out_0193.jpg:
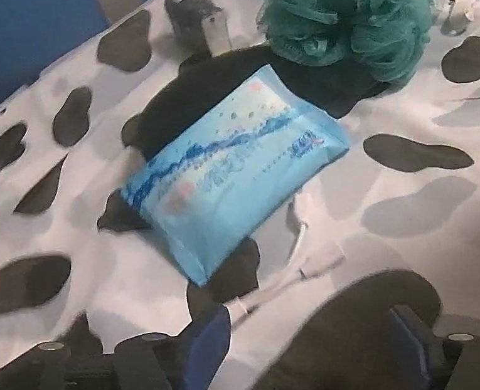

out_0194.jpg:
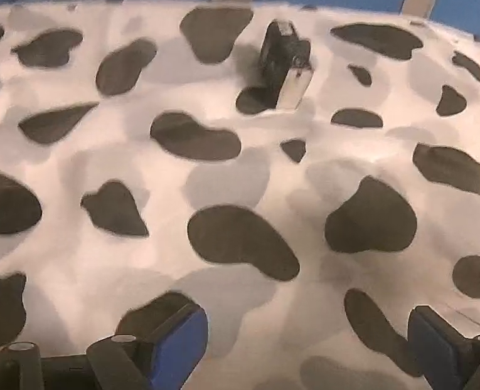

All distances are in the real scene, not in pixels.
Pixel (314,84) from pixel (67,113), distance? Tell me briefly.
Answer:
~231 millimetres
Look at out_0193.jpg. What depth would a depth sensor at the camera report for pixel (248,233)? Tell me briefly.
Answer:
Around 263 millimetres.
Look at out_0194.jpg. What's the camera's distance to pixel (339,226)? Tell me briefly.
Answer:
Maybe 322 millimetres.
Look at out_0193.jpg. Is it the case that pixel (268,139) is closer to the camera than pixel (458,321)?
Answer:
Nope
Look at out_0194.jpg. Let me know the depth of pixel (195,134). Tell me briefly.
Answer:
Roughly 370 millimetres.
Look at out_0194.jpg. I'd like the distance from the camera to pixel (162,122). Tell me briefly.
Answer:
It's roughly 372 millimetres from the lens.
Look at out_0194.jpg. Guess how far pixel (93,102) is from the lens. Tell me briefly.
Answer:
It's 367 millimetres away.
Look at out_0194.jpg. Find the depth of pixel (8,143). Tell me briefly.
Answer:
The depth is 317 millimetres.
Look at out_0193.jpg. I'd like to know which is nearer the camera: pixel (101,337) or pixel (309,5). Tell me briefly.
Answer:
Pixel (101,337) is the nearer one.
